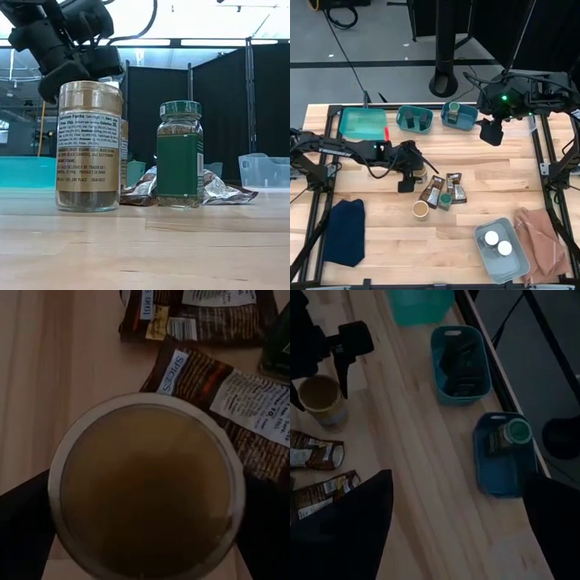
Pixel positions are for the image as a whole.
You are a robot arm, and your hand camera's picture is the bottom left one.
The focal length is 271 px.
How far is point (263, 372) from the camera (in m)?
0.20
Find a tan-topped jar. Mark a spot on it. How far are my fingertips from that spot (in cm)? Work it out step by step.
Where the fingertips would meet: at (143, 479), depth: about 11.0 cm
Tan-topped jar: at (146, 487), depth: about 8.5 cm
Ahead = object depth - fingertip depth = 8.5 - 11.0 = -2.5 cm
Right of the fingertips: about -0.1 cm
Down from the fingertips: about -0.2 cm
Distance = sqrt(ahead^2 + right^2 + down^2) = sqrt((-2.5)^2 + (-0.1)^2 + (-0.2)^2) = 2.5 cm
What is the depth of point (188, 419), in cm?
8.4
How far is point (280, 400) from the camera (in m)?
0.18
